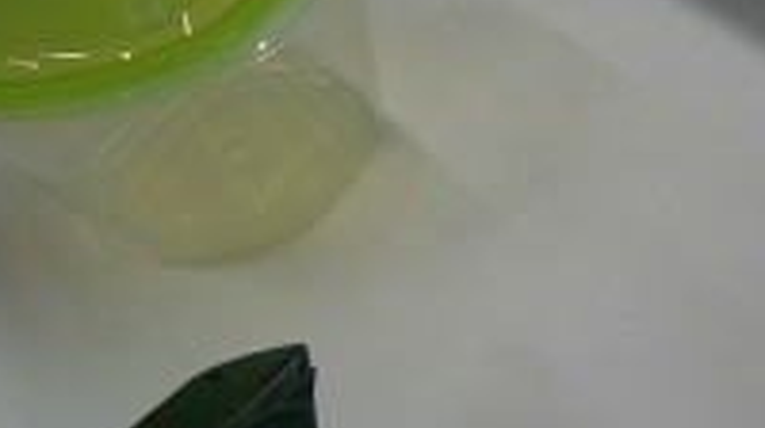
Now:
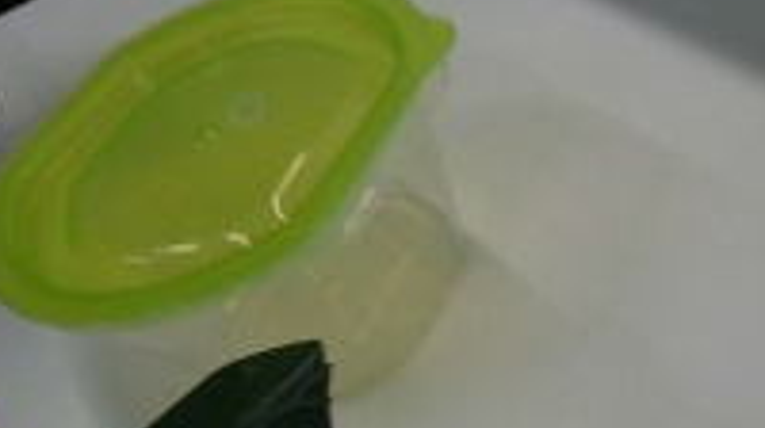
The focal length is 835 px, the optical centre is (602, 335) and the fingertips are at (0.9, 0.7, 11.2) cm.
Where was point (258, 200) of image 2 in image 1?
[161, 20]
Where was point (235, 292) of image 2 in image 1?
[123, 100]
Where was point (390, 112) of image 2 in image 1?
out of view
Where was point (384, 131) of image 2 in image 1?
out of view
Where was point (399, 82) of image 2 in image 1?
out of view
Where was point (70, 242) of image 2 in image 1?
out of view
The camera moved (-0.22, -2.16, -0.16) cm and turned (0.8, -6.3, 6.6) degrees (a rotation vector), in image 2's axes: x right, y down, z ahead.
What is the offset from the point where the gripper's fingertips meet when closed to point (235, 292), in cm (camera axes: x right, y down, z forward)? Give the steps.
In image 1: (123, 100)
Lens distortion: small
Without the rotation = (123, 100) rotated by (-0.8, 6.3, -6.6) degrees = (218, 173)
Parallax in y = 173 − 292 = -119 px
Pixels from centre = 173 − 335 = -162 px
Depth = (focal length × move down − pixels from centre × move ahead) / parallax = (835 × (-2.16) − (-162) × (-0.16)) / (-119) = (-1803.6 − 25.92) / (-119) = -1829.52 / (-119) = 15.4 cm
Right of the camera = (x − centre x) × depth / focal length = (235 − 602) × 15.4 / 835 = -6.8 cm
Down from the camera = (y − centre y) × depth / focal length = (292 − 335) × 15.4 / 835 = -0.8 cm
From the fingertips = (right, down, depth) − fingertips = (-6.8, -0.8, 15.4) − (0.9, 0.7, 11.2) = (-7.7, -1.5, 4.2) cm
Between the fingers? no
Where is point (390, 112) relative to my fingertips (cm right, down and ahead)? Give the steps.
In image 1: out of view, so can't triangulate
Depth ≈ 16.2 cm
Right of the camera = (x − centre x) × depth / focal length = (390 − 602) × 16.2 / 835 = -4.1 cm
Down from the camera = (y − centre y) × depth / focal length = (112 − 335) × 16.2 / 835 = -4.3 cm
From the fingertips = (right, down, depth) − fingertips = (-4.1, -4.3, 16.2) − (0.9, 0.7, 11.2) = (-5.0, -5.0, 5.0) cm
Between the fingers? no
